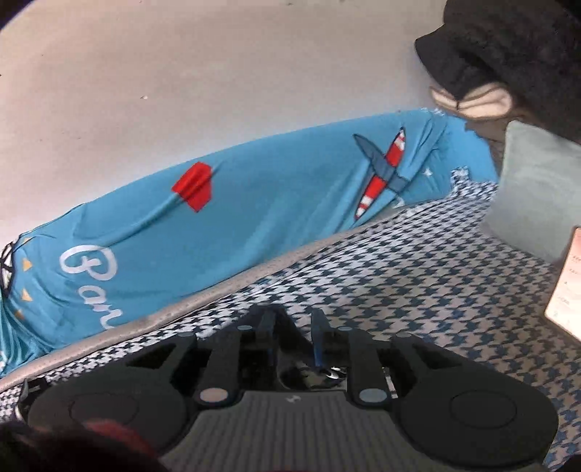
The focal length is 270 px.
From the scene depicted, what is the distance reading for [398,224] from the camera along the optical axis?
0.42 meters

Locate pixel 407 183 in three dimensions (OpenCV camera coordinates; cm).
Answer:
(21.2, -12.7, 45.6)

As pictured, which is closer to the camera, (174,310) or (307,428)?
(307,428)

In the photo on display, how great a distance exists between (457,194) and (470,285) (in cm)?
32.4

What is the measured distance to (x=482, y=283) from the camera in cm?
26.3

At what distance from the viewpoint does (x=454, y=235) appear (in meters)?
0.35

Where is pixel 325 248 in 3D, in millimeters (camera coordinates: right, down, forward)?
(47, -6, 391)

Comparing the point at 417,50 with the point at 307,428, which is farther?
the point at 417,50

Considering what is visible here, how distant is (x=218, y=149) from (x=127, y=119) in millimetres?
160

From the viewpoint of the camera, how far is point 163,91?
0.33 meters

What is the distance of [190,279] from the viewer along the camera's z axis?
33.5cm

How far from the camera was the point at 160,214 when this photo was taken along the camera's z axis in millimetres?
308

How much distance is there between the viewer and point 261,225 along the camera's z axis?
36.6 centimetres

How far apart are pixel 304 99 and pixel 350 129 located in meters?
0.10

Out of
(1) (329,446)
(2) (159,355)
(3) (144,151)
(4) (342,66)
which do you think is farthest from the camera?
(4) (342,66)

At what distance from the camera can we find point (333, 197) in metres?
0.41

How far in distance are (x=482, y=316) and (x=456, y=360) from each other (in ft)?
0.73

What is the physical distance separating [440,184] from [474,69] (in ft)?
0.85

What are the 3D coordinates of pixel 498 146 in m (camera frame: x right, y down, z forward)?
(0.399, -0.207, 0.384)

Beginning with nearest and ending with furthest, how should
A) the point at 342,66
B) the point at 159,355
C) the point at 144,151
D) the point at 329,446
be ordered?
the point at 329,446
the point at 159,355
the point at 144,151
the point at 342,66

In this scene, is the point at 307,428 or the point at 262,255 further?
the point at 262,255

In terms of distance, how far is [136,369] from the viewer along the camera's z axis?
0.202 ft

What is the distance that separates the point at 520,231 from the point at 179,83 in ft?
1.85
